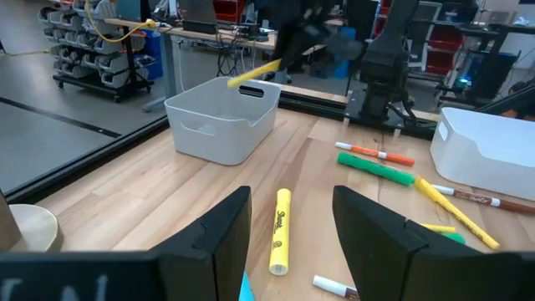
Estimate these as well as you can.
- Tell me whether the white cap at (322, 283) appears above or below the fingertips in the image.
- In the image, the white cap at (322, 283) is below the fingertips.
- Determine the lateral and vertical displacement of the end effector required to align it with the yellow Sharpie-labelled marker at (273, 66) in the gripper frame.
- To line the gripper up with the yellow Sharpie-labelled marker at (273, 66) in its own frame, it should move 1 centimetre to the left and 4 centimetres up.
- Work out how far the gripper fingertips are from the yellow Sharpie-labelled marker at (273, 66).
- Distance from the claw tips to the yellow Sharpie-labelled marker at (273, 66) is estimated at 33 centimetres.
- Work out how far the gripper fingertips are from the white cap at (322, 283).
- Distance from the claw tips to the white cap at (322, 283) is estimated at 18 centimetres.
